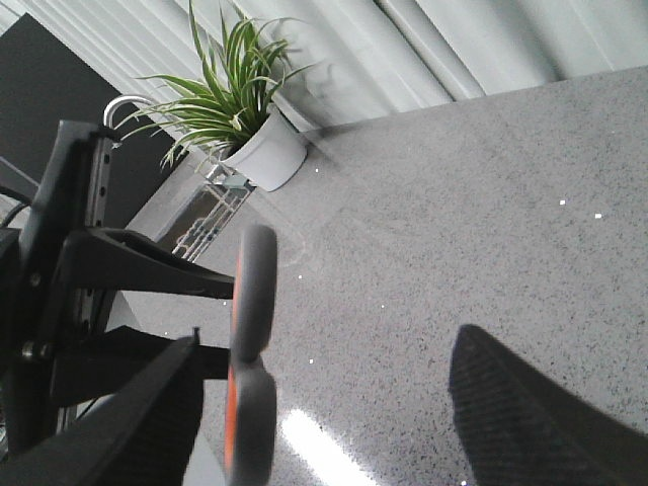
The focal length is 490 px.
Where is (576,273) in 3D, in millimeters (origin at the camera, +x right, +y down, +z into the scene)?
(217, 36, 435)

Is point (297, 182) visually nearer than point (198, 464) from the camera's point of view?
No

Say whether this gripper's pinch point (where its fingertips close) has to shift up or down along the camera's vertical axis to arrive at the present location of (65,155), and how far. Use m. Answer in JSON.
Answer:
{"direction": "up", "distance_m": 0.064}

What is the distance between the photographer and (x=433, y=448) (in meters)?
0.419

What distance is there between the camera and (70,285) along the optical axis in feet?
0.672

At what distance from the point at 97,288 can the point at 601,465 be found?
0.193m

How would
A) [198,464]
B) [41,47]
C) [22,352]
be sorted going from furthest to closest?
[41,47] → [198,464] → [22,352]

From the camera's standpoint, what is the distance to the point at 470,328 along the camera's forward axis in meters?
0.109

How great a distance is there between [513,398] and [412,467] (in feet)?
1.252

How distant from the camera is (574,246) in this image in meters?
0.455

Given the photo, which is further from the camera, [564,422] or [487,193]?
[487,193]

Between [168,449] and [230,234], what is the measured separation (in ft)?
3.719

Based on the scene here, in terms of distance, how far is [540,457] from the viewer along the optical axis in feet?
0.238

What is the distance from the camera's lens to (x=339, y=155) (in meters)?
1.035

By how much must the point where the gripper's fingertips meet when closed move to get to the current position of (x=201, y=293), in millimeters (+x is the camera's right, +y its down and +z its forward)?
(-54, -6, 94)

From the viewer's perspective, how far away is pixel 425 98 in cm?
87.1

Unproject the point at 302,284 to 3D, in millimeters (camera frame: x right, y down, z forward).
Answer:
(-40, 80, 772)

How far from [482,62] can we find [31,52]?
179.5cm

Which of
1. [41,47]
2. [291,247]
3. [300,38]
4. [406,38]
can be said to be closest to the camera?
[406,38]

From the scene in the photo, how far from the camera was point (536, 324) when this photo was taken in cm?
42.9

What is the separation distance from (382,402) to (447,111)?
51.3 cm

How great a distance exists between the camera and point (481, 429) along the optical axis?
0.320 feet

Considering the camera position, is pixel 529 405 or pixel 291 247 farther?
pixel 291 247

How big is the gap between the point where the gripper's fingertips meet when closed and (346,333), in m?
0.497

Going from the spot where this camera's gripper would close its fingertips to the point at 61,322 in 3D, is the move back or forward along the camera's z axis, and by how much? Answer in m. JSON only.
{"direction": "forward", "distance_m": 0.091}

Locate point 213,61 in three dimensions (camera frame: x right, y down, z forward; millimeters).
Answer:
(-267, -399, 1161)
